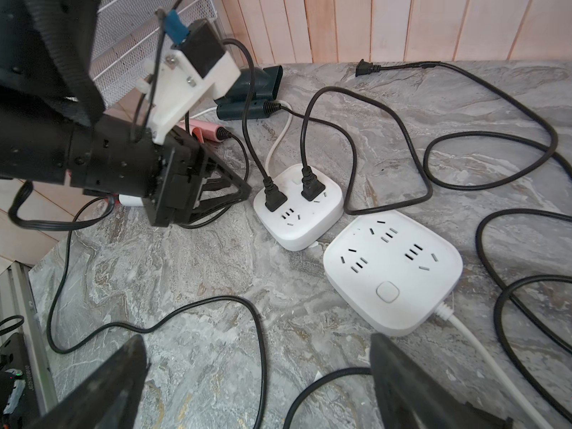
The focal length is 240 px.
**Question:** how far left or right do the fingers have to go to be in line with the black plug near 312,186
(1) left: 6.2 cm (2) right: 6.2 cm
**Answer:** 2

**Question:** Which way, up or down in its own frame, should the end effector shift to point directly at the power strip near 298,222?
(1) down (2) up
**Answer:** 1

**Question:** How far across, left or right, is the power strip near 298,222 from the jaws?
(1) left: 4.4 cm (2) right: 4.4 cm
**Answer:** 2

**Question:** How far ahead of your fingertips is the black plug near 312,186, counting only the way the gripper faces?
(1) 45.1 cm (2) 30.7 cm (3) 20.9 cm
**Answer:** 3

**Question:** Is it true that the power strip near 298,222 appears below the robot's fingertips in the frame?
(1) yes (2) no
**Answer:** 2

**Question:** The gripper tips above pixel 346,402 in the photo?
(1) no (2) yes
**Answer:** 2

